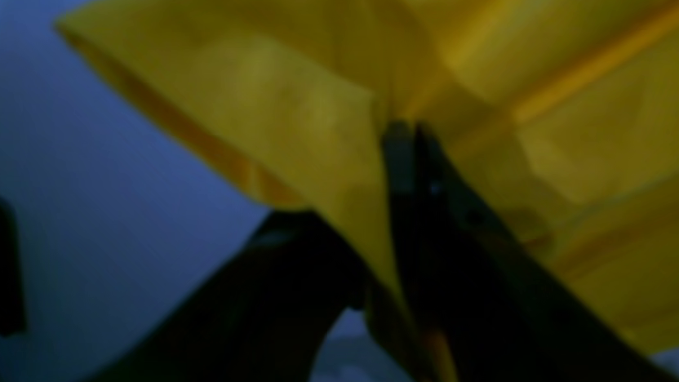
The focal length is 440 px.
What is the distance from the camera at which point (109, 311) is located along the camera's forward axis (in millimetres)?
391

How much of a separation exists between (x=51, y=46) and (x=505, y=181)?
0.304 m

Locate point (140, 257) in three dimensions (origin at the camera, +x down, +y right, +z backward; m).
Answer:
(0.047, -0.142, -0.340)

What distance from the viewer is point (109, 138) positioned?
309mm

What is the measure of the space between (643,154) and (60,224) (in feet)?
1.340

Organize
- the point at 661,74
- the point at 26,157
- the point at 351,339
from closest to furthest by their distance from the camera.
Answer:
the point at 661,74 → the point at 351,339 → the point at 26,157

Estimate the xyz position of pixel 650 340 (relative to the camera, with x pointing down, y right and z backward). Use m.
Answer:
(0.052, 0.108, -0.145)

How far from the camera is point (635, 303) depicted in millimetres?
143

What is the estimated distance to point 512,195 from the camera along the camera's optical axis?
15.8 centimetres

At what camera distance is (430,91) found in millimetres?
151

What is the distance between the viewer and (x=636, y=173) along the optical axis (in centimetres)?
13.7

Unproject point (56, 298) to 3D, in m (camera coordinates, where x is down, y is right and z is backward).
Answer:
(0.096, -0.252, -0.433)

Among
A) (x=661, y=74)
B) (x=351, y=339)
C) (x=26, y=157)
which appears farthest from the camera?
(x=26, y=157)

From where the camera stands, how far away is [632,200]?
0.139 meters

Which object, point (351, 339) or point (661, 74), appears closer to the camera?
point (661, 74)

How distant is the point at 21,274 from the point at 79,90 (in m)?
0.240

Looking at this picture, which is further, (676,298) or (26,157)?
(26,157)

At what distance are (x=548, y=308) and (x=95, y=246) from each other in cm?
37.6

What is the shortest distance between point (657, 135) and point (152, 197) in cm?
28.5

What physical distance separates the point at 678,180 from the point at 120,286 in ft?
1.224

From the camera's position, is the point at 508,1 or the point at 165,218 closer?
the point at 508,1

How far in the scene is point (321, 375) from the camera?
28.1 cm

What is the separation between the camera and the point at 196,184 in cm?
27.8
